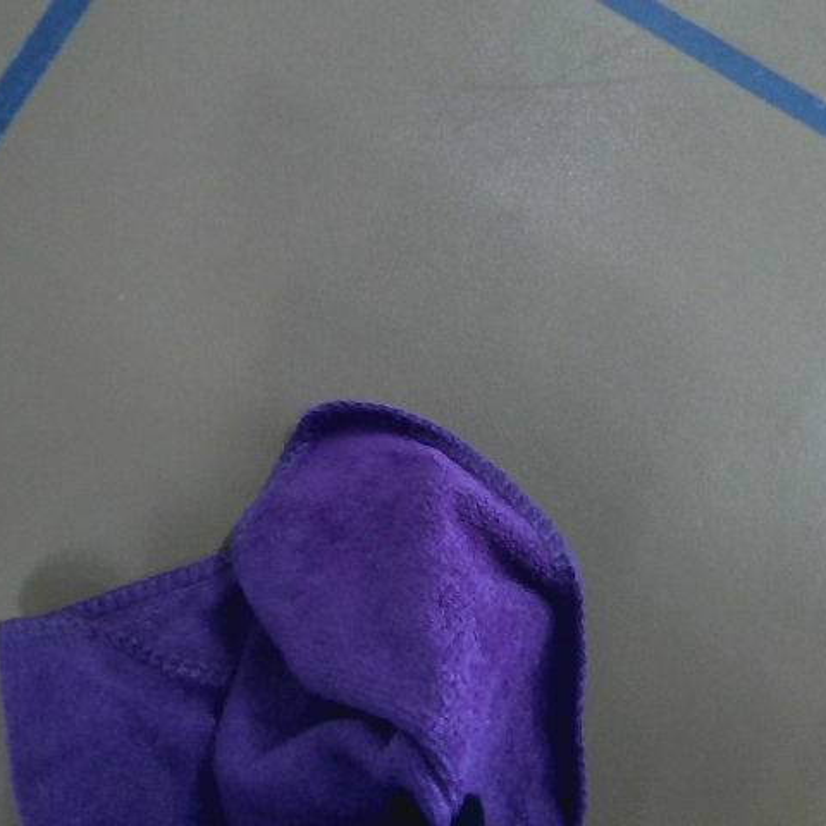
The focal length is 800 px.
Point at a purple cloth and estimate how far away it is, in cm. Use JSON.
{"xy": [370, 663], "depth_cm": 18.0}
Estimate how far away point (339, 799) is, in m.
0.18
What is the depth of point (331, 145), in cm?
23.7
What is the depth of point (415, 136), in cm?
24.0
